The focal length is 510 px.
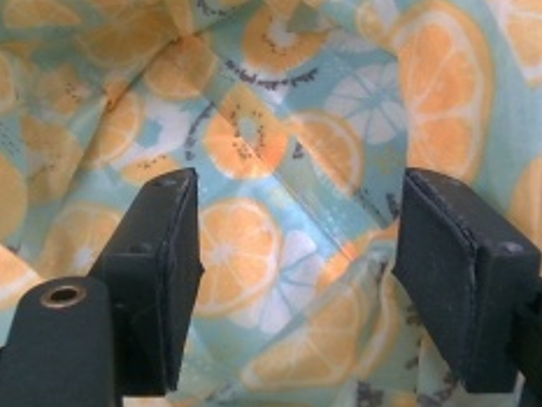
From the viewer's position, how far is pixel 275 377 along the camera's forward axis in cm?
11.6

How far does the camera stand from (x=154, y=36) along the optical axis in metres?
0.243

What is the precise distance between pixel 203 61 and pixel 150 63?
0.090 feet

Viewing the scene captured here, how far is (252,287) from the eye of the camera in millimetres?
195

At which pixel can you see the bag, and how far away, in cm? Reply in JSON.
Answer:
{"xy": [245, 63], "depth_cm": 23.4}

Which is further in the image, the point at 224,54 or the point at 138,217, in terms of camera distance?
the point at 224,54

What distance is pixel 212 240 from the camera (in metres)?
0.209

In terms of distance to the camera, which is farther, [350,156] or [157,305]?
[350,156]

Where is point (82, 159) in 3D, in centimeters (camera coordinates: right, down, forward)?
(-8.8, -2.1, 23.6)

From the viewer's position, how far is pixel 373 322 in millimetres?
106

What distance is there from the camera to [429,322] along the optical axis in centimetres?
8.9

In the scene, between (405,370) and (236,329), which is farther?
(236,329)

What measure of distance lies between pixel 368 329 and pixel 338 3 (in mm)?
135

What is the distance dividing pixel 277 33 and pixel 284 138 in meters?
0.051

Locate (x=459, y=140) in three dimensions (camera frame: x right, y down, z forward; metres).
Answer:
(0.040, -0.013, 0.107)

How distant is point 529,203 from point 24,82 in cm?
20.0

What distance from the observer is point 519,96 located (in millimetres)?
93

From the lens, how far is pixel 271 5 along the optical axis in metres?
0.219
